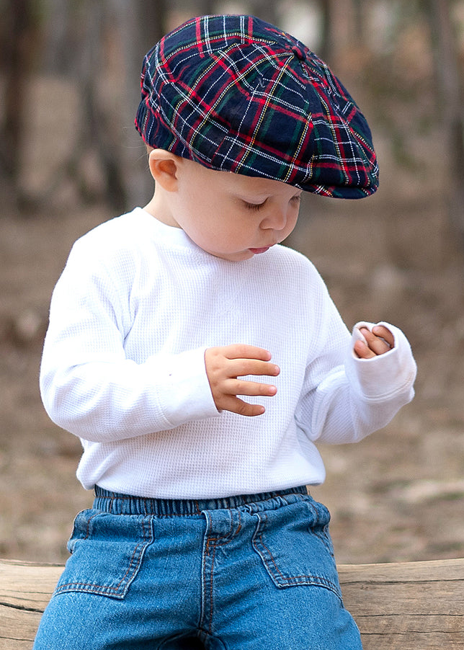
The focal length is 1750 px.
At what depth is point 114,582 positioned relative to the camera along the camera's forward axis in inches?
116

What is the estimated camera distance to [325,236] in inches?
643

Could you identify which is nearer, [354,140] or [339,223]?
[354,140]

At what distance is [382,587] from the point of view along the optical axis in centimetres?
353

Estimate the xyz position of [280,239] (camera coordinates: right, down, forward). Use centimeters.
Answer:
(9, -15, 313)

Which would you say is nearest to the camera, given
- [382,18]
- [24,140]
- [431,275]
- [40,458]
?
[40,458]

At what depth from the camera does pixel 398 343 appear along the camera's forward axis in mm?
3123

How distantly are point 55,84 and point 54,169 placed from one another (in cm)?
1073

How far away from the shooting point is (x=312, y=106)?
2.81m

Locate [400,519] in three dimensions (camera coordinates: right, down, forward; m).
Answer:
(0.65, 0.75, 6.77)

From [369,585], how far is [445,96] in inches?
316

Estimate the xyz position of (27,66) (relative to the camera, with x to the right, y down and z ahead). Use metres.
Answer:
(-2.27, -2.88, 19.47)

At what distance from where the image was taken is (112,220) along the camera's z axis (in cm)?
334

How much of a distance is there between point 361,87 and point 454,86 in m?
7.01

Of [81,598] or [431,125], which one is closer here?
[81,598]

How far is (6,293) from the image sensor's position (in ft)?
40.8

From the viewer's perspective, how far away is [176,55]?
116 inches

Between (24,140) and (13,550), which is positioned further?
(24,140)

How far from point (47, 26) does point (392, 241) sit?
130 feet

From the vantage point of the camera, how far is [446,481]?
7.35 metres

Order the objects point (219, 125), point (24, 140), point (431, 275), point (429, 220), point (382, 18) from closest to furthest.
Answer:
point (219, 125)
point (431, 275)
point (429, 220)
point (24, 140)
point (382, 18)

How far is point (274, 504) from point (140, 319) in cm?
41

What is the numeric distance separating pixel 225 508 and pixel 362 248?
39.6 feet
